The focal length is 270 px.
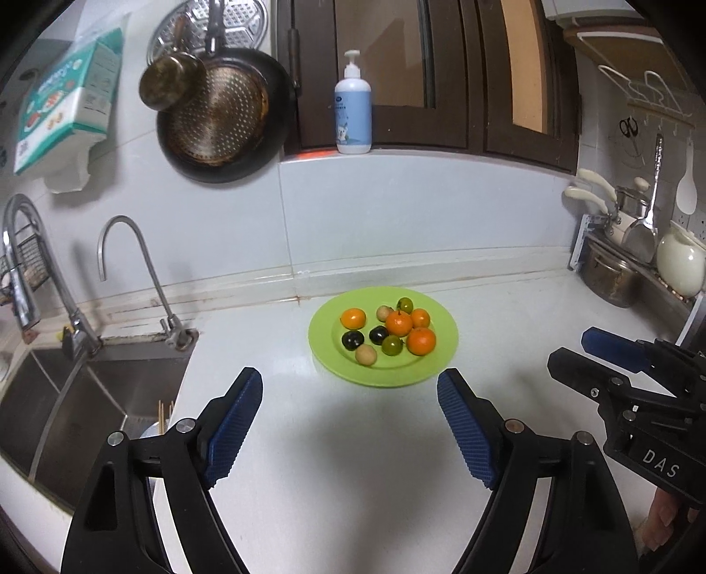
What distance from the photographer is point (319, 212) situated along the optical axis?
43.0 centimetres

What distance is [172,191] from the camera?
0.36 meters

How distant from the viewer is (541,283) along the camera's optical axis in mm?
511

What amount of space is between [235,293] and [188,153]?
0.27m

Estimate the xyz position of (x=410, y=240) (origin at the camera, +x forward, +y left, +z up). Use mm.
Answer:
(484, -112, 109)

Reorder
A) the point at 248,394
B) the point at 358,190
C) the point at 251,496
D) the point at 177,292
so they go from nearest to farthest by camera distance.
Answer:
the point at 248,394, the point at 251,496, the point at 358,190, the point at 177,292

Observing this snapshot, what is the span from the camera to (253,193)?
393mm

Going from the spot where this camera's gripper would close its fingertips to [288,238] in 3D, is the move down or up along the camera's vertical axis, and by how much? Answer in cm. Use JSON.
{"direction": "up", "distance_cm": 14.0}

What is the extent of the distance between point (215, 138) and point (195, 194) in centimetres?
11.4

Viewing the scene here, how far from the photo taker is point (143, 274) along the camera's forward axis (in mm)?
427

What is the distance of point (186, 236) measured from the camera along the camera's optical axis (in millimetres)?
408

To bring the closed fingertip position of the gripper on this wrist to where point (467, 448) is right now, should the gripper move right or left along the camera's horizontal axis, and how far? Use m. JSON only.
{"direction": "right", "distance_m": 0.042}

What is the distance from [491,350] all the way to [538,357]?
83 millimetres

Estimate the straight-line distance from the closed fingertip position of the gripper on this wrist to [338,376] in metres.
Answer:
0.22

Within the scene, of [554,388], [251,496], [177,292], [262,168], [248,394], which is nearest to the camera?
[248,394]

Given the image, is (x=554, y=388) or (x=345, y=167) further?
(x=345, y=167)

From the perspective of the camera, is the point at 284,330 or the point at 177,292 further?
the point at 177,292

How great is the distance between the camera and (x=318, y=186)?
15.97 inches

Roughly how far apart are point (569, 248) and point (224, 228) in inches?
32.44

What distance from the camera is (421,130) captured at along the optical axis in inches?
16.87

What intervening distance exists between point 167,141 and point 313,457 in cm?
46.3

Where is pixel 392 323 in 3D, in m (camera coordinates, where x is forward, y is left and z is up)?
(0.380, -0.061, -0.033)

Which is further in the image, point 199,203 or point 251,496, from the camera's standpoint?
point 199,203

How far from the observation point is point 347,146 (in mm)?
385

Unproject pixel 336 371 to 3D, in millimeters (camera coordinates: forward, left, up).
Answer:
(323, 16, -88)

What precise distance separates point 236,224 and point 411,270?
328 millimetres

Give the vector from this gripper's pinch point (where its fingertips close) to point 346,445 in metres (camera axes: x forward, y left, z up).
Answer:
(0.129, 0.004, -0.120)
